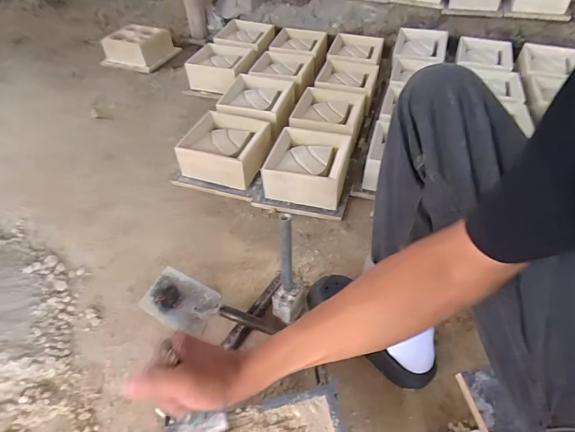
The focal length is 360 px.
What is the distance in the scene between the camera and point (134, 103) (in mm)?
1297

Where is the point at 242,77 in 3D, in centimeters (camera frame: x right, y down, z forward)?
(-15.1, -47.4, 122.4)

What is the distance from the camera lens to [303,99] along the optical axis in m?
1.185

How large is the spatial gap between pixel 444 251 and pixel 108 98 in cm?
139.3

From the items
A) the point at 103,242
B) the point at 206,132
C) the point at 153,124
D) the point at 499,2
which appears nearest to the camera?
the point at 103,242

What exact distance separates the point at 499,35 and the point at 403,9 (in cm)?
44.6

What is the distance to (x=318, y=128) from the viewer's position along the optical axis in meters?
1.042

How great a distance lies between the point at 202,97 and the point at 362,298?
1.198 meters

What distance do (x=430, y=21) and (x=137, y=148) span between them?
140.0 cm

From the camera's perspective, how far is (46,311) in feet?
2.562

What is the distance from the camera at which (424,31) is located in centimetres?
152.7

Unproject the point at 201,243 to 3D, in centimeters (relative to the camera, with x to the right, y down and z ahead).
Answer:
(-21.0, 6.8, 91.0)

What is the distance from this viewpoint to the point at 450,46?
5.048 feet

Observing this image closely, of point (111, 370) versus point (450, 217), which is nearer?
point (450, 217)

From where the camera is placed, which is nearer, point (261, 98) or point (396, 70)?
point (261, 98)

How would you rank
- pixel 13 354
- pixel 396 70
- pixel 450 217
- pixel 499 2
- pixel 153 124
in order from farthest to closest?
1. pixel 499 2
2. pixel 396 70
3. pixel 153 124
4. pixel 13 354
5. pixel 450 217

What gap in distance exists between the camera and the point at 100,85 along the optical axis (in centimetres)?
143.1

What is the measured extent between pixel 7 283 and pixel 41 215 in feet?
0.774

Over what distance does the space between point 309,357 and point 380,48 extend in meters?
1.500

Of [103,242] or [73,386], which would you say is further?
[103,242]

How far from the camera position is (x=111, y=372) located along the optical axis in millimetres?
703

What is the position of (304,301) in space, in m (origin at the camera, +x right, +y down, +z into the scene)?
(0.038, 0.182, 0.768)

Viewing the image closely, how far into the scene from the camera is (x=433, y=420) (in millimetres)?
612
